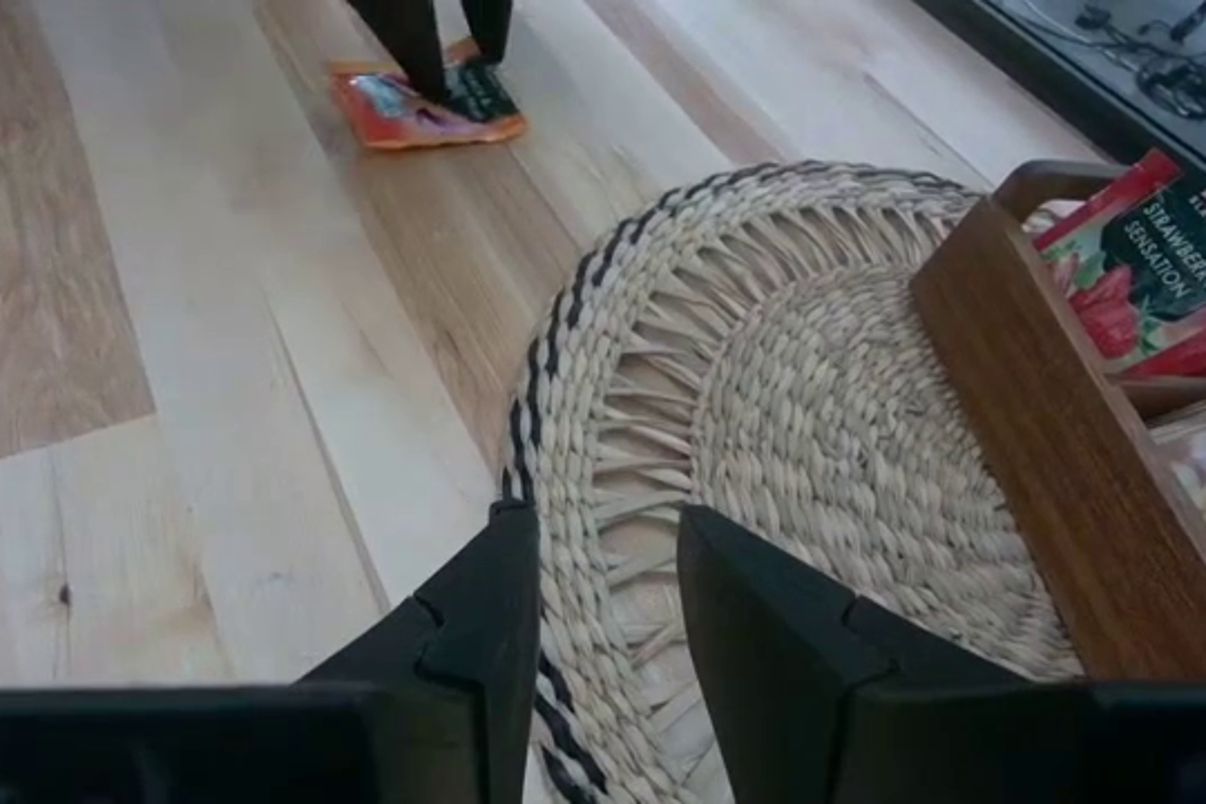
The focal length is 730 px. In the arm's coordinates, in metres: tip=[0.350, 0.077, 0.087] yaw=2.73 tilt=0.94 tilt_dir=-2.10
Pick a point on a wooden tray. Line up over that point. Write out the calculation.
Wooden tray: at (1146, 588)
Going straight down, the gripper lands at: (520, 680)
Gap right in the image ~ 0.169 m
Gap up in the image ~ 0.023 m
Image right, in the arm's axes = (cos(yaw), sin(yaw)) = (cos(2.73), sin(2.73)) = (-0.916, 0.400)
Image up, in the arm's axes = (-sin(yaw), cos(yaw)) = (-0.400, -0.916)
Move = gap right * image right + gap up * image up = 0.169 * (-0.916, 0.400) + 0.023 * (-0.400, -0.916) = (-0.164, 0.047) m
Goal = tip + move = (0.350, 0.077) + (-0.164, 0.047) = (0.186, 0.124) m
Length of the move = sqrt((-0.164)**2 + 0.047**2) = 0.171 m
Already lined up (within 0.02 m)? 0.171 >= 0.02, so no
